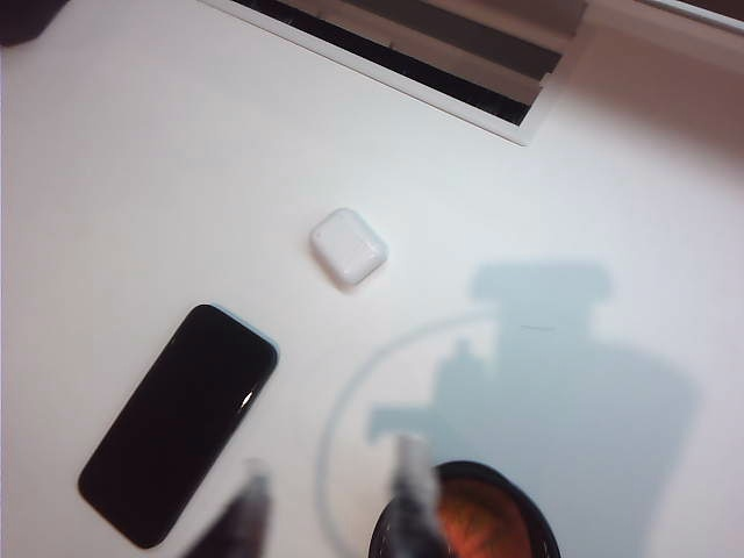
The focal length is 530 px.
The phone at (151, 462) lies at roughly 38 cm from the camera.
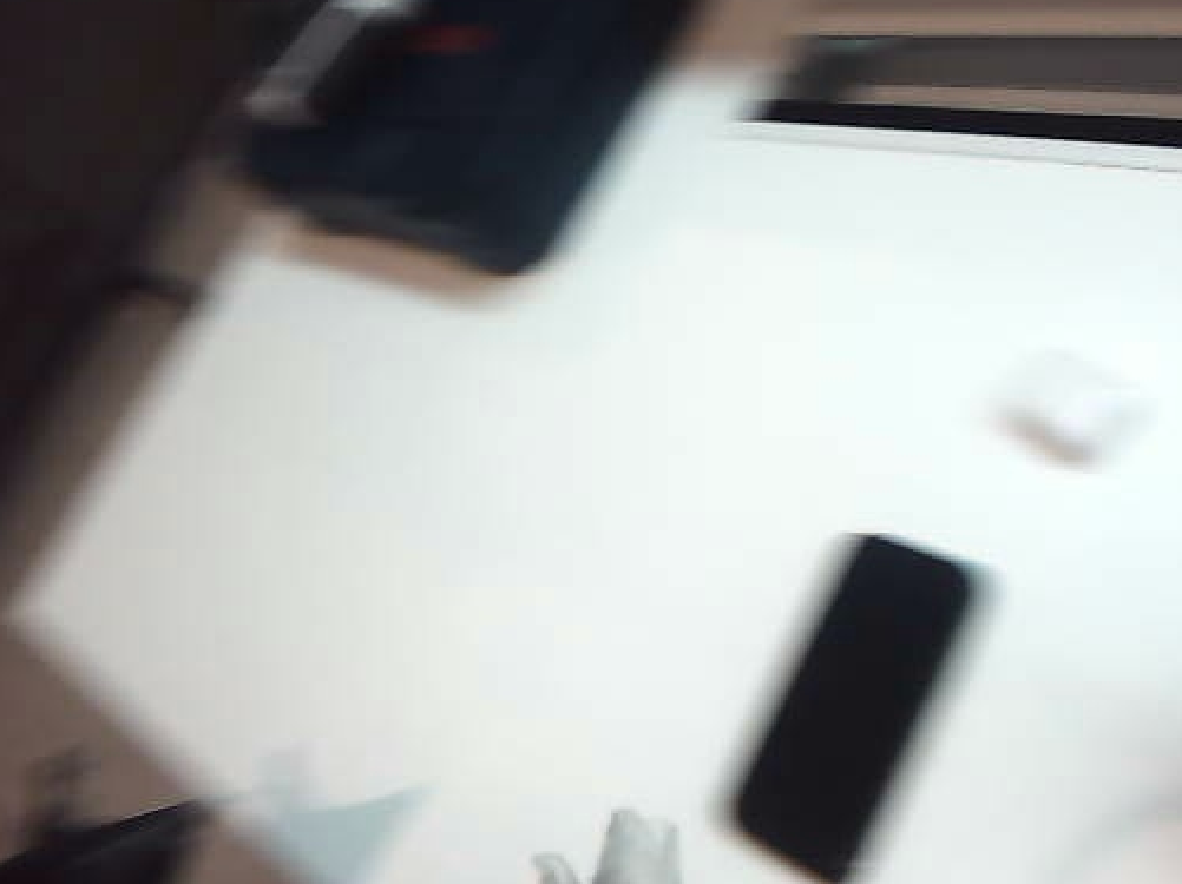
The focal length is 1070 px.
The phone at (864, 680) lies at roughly 52 cm from the camera.
